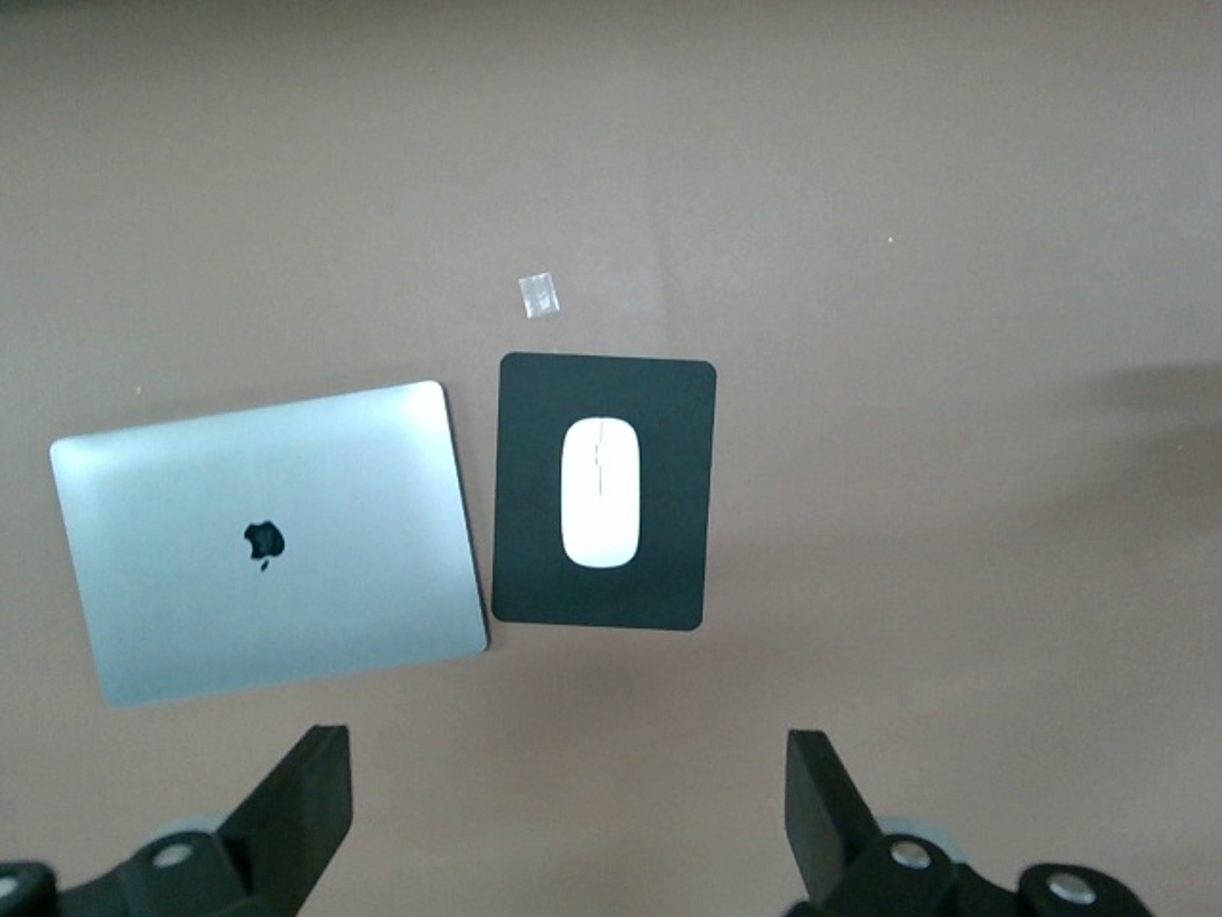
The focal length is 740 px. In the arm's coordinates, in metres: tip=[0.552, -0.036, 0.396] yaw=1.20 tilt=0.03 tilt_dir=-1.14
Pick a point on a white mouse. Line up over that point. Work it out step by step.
White mouse: pixel (598, 490)
Where the gripper would land: (614, 492)
Offset right in the picture: about -0.012 m
Offset up in the picture: about 0.002 m
Picture right, in the arm's axes = (cos(yaw), sin(yaw)) = (cos(1.20), sin(1.20)) = (0.362, 0.932)
Picture up, in the arm's axes = (-sin(yaw), cos(yaw)) = (-0.932, 0.362)
Move = offset right * picture right + offset up * picture up = -0.012 * (0.362, 0.932) + 0.002 * (-0.932, 0.362) = (-0.006, -0.010) m
Target = tip + move = (0.552, -0.036) + (-0.006, -0.010) = (0.546, -0.046) m
Length of the move = sqrt((-0.006)^2 + (-0.010)^2) = 0.012 m
Lined up to begin with (within 0.02 m)? 0.012 < 0.02, so yes
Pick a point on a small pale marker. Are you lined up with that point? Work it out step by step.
Small pale marker: pixel (543, 295)
Where the gripper would land: (614, 492)
Offset right in the picture: about -0.050 m
Offset up in the picture: about 0.148 m
Picture right, in the arm's axes = (cos(yaw), sin(yaw)) = (cos(1.20), sin(1.20)) = (0.362, 0.932)
Picture up, in the arm's axes = (-sin(yaw), cos(yaw)) = (-0.932, 0.362)
Move = offset right * picture right + offset up * picture up = -0.050 * (0.362, 0.932) + 0.148 * (-0.932, 0.362) = (-0.156, 0.007) m
Target = tip + move = (0.552, -0.036) + (-0.156, 0.007) = (0.396, -0.029) m
Length of the move = sqrt((-0.156)^2 + 0.007^2) = 0.156 m
Lined up (within 0.02 m)? 0.156 >= 0.02, so no
